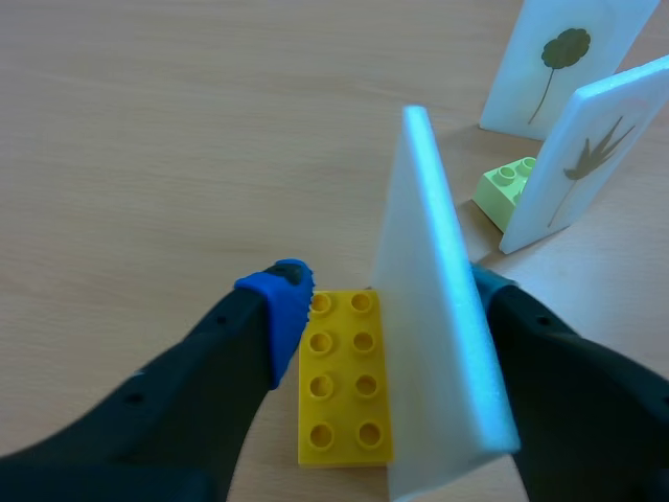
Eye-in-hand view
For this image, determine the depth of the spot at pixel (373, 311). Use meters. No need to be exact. 0.16 m.
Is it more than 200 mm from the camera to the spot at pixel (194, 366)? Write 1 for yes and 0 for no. 0
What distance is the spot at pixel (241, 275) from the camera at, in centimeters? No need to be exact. 19 cm.
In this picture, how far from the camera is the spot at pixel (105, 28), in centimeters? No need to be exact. 28 cm.
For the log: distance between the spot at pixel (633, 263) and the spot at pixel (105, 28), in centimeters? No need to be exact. 36 cm.
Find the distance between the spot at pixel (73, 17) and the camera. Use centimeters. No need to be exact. 28 cm.
